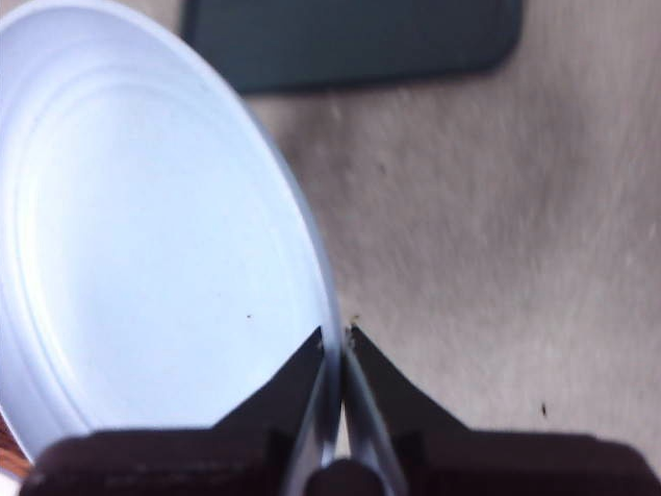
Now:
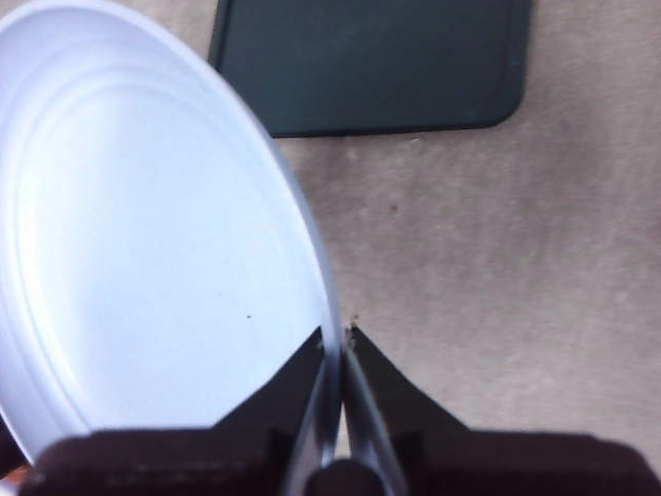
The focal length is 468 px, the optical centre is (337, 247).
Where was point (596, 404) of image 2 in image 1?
[603, 376]
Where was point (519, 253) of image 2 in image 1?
[518, 214]
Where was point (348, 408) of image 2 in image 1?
on the gripper
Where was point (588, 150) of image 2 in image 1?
[594, 94]
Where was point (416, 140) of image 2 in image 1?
[404, 92]
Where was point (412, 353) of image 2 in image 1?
[405, 326]
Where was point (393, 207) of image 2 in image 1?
[382, 168]
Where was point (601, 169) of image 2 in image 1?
[608, 115]
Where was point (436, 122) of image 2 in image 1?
[424, 71]
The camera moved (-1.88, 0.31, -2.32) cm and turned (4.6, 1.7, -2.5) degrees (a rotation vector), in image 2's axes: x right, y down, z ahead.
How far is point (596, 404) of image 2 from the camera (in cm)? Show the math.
Same point in image 1: (603, 376)
Lens distortion: small
Corrected for the turn = (603, 376) rotated by (-4.6, -1.7, 2.5) degrees = (585, 426)
Parallax in y = 426 - 404 = 22 px
Pixels from centre = 426 - 247 = 179 px
Depth = (focal length * move down - pixels from centre * move ahead) / parallax = (468 * 0.31 - 179 * (-2.32)) / 22 = (145.08 - (-415.28)) / 22 = 560.36 / 22 = 25.5 cm
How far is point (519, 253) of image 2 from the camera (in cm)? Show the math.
Same point in image 1: (518, 214)
Lens distortion: small
Corrected for the turn = (518, 214) rotated by (-4.6, -1.7, 2.5) degrees = (502, 259)
Parallax in x = 502 - 519 = -17 px
Pixels from centre = 502 - 337 = 165 px
Depth = (focal length * move right - pixels from centre * move ahead) / parallax = (468 * (-1.88) - 165 * (-2.32)) / (-17) = (-879.84 - (-382.8)) / (-17) = -497.04 / (-17) = 29.2 cm
